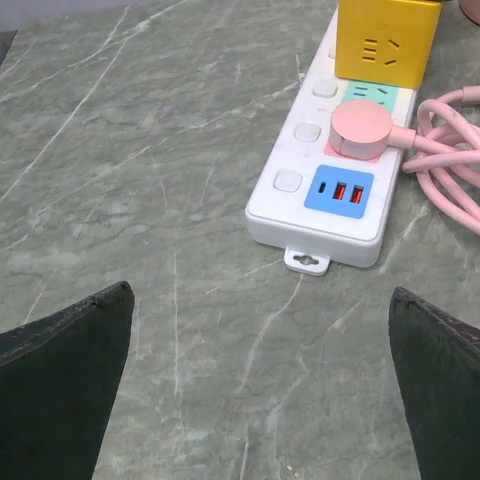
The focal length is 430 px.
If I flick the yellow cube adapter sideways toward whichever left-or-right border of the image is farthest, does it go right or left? left
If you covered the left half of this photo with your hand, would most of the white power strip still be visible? yes
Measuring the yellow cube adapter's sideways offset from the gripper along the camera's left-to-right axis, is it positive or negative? positive
